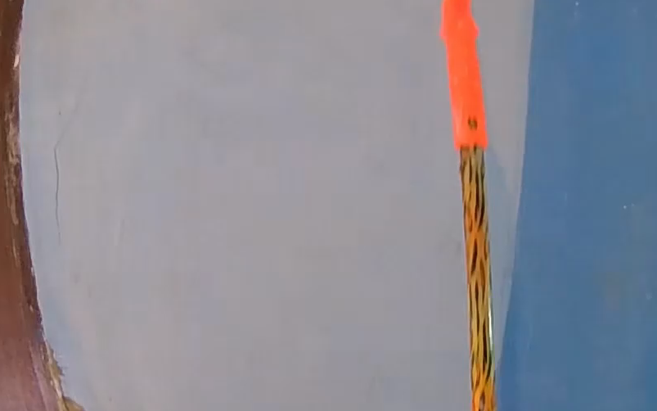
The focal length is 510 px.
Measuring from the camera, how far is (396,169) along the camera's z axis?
2.122 feet

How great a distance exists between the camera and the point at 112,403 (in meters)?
0.714

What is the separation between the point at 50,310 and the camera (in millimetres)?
698

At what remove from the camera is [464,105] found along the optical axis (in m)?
0.425

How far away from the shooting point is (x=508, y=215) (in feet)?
2.059

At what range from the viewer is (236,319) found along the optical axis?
0.680 m

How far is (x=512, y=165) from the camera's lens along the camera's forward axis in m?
0.615

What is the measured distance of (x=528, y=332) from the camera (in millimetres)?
651

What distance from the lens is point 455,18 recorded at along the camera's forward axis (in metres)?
0.435

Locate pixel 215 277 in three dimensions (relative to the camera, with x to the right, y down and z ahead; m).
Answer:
(-0.154, 0.096, 0.674)
